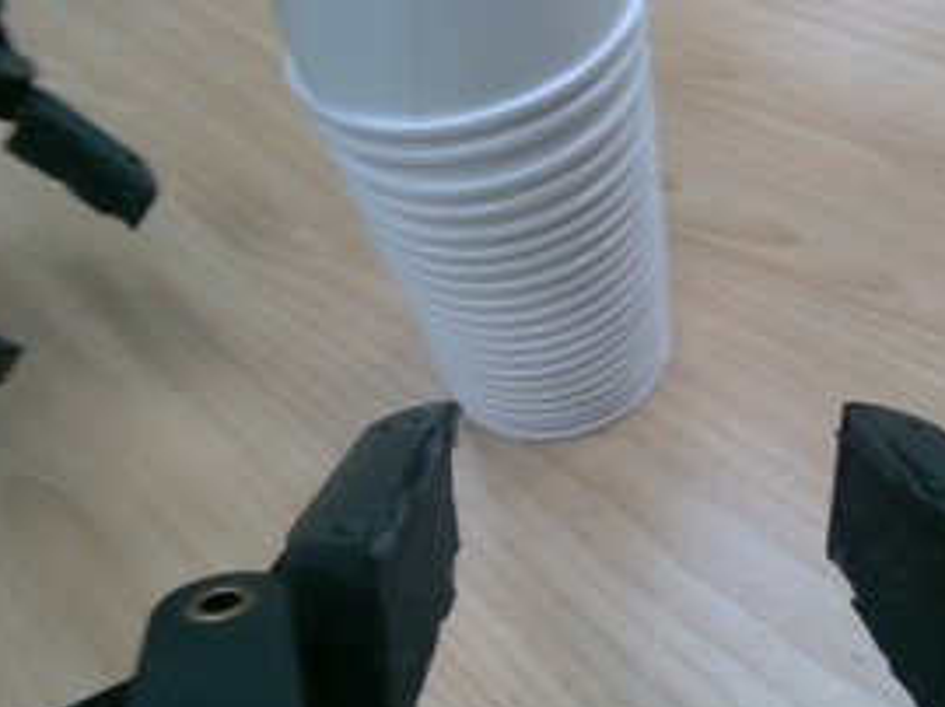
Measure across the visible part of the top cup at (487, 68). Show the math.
Physical span: about 5.6 cm
Edges: (292, 68), (593, 68)
Span in pixels = 593 - 292 = 301 px
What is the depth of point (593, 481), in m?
0.214
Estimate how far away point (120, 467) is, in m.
0.241
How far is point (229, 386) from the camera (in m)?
0.253
